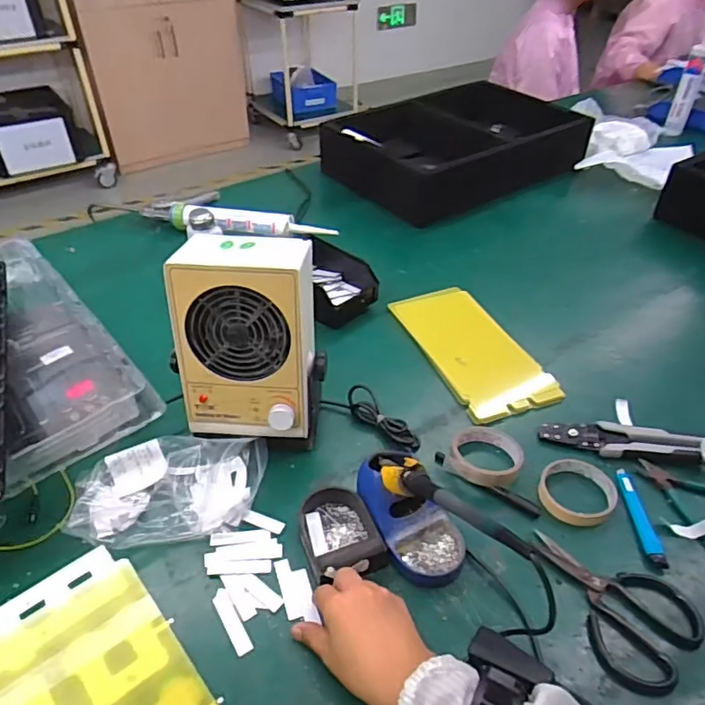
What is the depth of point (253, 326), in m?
0.603
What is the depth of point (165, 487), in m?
0.617
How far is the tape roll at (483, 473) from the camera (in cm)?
69.0
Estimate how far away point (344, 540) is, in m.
0.593
